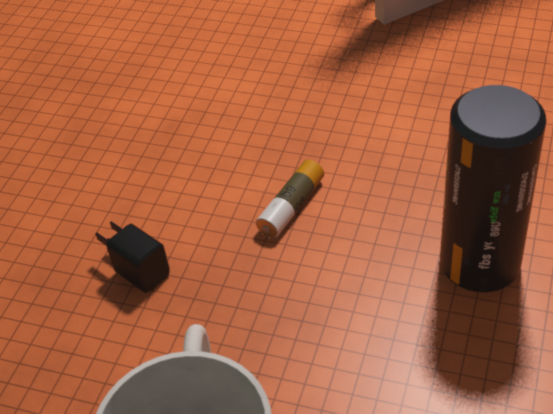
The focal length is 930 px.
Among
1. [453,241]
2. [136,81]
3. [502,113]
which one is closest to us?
[502,113]

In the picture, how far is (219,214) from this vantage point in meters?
0.658

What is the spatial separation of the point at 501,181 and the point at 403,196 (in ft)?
0.481

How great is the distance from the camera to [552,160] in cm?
66.8

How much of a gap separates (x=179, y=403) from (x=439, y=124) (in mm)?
316

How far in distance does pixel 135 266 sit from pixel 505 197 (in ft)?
0.770

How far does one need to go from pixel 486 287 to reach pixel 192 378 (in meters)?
0.203

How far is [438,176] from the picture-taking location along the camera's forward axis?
2.187 ft

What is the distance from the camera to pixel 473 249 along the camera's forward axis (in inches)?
22.04

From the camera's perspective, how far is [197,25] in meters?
0.818

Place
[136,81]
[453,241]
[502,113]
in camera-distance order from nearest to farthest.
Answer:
[502,113] → [453,241] → [136,81]

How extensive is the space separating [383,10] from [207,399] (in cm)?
40.9

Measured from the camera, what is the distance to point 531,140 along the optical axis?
49.7 cm

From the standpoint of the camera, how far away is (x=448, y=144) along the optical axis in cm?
52.8

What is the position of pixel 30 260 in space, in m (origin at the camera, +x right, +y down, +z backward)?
(-0.169, 0.037, -0.643)

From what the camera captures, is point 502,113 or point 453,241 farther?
point 453,241

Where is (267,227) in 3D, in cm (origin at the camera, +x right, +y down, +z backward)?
(-0.6, 1.4, -63.0)

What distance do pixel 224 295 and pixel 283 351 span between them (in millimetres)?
61

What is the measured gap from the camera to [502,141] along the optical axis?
1.625ft

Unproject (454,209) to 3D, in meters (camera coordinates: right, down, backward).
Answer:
(0.106, 0.001, -0.549)

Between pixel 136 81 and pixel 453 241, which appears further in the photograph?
pixel 136 81

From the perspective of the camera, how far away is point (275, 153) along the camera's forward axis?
697 millimetres

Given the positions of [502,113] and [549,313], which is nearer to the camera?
[502,113]
